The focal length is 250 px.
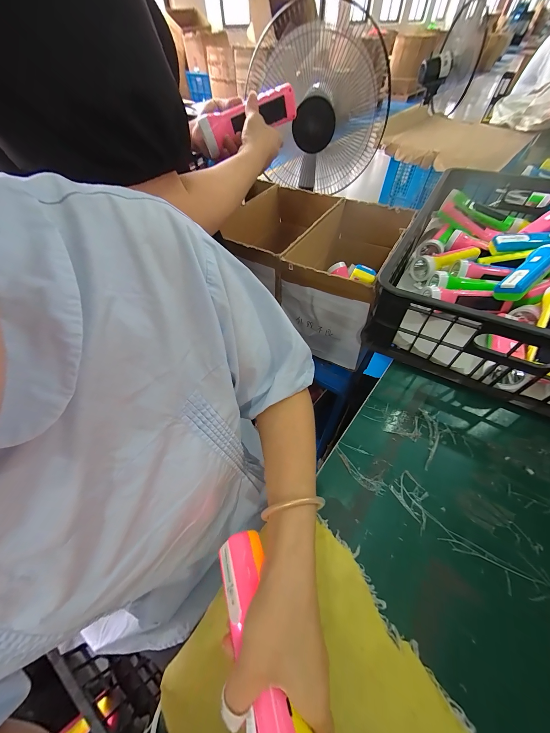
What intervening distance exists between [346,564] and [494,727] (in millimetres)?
151

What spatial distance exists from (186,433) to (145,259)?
136mm

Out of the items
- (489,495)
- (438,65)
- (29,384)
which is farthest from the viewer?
(438,65)

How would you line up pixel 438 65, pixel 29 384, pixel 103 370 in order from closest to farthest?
pixel 29 384 → pixel 103 370 → pixel 438 65

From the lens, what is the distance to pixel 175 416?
0.198 m

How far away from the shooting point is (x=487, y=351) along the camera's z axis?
35.7cm

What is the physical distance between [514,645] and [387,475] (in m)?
0.174

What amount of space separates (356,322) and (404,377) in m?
0.158

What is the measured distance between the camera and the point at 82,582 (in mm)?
182

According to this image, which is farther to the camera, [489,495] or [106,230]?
[489,495]

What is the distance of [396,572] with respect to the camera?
0.276m

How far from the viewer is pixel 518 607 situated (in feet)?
0.834

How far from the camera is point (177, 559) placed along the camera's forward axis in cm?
27.2

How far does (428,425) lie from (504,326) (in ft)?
0.535

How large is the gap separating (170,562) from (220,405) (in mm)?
188

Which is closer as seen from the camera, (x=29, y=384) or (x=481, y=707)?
(x=29, y=384)

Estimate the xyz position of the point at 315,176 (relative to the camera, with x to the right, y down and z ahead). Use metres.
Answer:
(0.142, -0.674, 0.886)

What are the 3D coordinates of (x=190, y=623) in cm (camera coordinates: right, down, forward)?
(-11.1, 33.8, 32.9)

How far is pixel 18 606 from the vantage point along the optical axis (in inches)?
6.15

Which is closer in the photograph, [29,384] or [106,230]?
[29,384]

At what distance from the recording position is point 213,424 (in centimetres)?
23.0

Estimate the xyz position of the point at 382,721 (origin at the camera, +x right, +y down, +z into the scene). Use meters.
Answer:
(0.093, 0.307, 0.216)

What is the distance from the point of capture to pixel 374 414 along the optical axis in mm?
393
